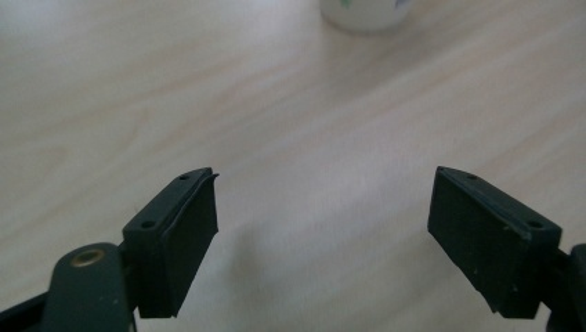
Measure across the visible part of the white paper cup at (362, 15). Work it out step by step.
Actual size ≈ 4.8 cm
Opposite edges: (324, 15), (405, 15)
Size in the image = 405 - 324 = 81 px
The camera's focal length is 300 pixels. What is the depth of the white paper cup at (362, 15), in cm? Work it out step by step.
Distance = focal length × actual size / size in the image = 300 × 4.8 / 81 = 17.8 cm
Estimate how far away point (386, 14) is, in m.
0.170
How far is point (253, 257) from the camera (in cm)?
11.7
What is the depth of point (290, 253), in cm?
11.7
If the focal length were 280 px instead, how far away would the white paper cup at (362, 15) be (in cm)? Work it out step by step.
Distance = focal length × actual size / size in the image = 280 × 4.8 / 81 = 16.6 cm
